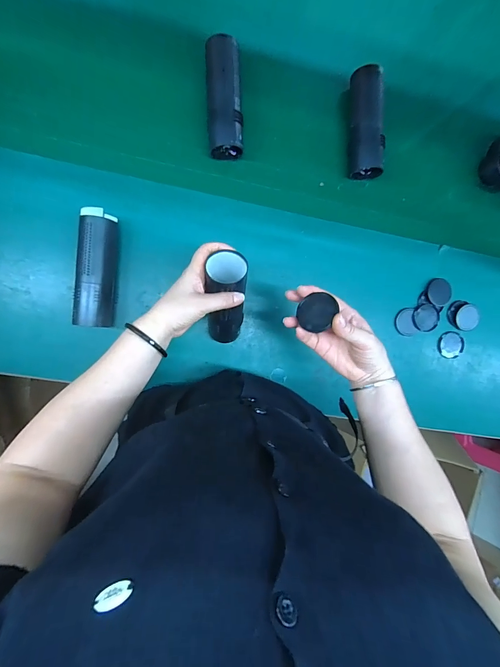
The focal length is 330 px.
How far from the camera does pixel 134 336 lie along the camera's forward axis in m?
0.364

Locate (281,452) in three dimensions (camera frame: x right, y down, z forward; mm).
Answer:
(25, 92, 252)

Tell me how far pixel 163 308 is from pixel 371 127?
45.4cm

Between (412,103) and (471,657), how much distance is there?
3.464 ft

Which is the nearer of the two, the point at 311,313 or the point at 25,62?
the point at 311,313

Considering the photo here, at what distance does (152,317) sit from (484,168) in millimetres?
645

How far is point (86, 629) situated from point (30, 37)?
0.740 meters

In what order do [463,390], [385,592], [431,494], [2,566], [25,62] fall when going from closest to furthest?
[385,592] < [2,566] < [431,494] < [25,62] < [463,390]

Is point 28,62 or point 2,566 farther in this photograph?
point 28,62

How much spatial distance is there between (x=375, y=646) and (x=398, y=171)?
100.1 centimetres

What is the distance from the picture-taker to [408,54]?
2.536ft

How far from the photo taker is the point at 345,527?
0.196 m

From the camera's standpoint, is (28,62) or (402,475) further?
(28,62)

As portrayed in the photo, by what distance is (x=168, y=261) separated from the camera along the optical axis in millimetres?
534

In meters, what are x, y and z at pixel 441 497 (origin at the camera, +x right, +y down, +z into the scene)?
(0.208, 0.177, 0.352)

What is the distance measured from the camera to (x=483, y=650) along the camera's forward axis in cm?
17.0

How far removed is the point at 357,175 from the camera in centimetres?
56.8

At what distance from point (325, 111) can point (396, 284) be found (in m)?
0.326

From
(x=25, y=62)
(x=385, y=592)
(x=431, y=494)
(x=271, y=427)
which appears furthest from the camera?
(x=25, y=62)

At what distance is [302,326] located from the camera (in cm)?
39.3

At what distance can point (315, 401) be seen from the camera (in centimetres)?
57.9

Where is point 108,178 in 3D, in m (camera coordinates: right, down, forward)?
(-0.230, -0.251, 0.528)

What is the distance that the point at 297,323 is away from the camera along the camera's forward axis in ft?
1.297
